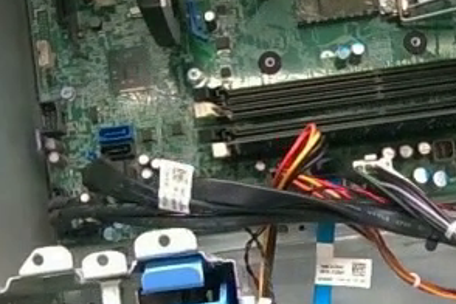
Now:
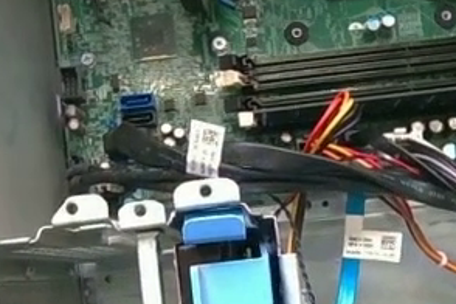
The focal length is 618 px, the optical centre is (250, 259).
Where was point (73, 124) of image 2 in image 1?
[53, 158]
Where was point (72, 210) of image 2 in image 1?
[38, 261]
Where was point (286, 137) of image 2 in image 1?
[260, 165]
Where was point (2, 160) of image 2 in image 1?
out of view
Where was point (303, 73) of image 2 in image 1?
[276, 102]
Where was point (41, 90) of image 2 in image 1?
[21, 125]
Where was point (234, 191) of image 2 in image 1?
[192, 240]
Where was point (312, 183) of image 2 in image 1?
[280, 216]
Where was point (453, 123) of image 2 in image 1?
[423, 148]
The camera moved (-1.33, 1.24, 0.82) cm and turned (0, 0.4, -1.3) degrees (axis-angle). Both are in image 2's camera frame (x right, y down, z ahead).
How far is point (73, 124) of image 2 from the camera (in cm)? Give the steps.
Match in image 1: (53, 158)
Lens distortion: small
Corrected for the turn = (53, 158) rotated by (0, -0.4, 1.3) degrees = (51, 153)
Disparity in y = 153 - 124 = 29 px
Pixels from centre = 153 - 259 = -106 px
Depth = (focal length * move down - pixels from centre * move ahead) / disparity = (618 * 1.24 - (-106) * 0.82) / 29 = (766.32 - (-86.92)) / 29 = 853.24 / 29 = 29.4 cm
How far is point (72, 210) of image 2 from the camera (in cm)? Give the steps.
Match in image 1: (38, 261)
Lens distortion: small
Corrected for the turn = (38, 261) rotated by (0, -0.4, 1.3) degrees = (33, 256)
Disparity in y = 256 - 210 = 46 px
Pixels from centre = 256 - 259 = -3 px
Depth = (focal length * move down - pixels from centre * move ahead) / disparity = (618 * 1.24 - (-3) * 0.82) / 46 = (766.32 - (-2.46)) / 46 = 768.78 / 46 = 16.7 cm
